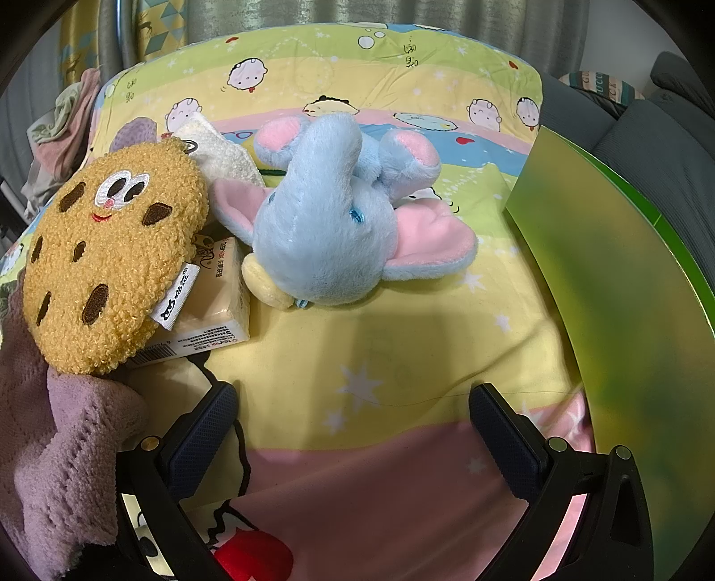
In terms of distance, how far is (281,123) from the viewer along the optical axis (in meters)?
0.116

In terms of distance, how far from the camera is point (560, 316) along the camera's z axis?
129 millimetres

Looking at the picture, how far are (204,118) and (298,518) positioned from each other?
262 millimetres

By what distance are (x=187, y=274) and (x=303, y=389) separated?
0.209 feet

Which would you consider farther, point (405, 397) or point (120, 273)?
point (405, 397)

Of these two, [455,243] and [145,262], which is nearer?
[145,262]

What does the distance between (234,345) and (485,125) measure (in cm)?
56.0

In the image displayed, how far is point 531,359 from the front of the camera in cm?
11.5

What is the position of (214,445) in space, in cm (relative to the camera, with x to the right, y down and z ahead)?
(-5.0, 5.0, 8.1)

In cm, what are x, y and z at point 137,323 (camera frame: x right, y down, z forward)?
(-7.2, 0.6, 7.0)

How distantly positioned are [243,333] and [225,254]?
0.127ft

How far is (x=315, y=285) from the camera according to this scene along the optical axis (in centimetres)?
10.5

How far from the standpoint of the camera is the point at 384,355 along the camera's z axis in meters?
0.120

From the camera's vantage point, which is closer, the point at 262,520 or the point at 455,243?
the point at 262,520

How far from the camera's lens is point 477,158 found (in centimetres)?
26.3

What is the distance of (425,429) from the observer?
0.322 ft

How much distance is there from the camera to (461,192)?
0.210m
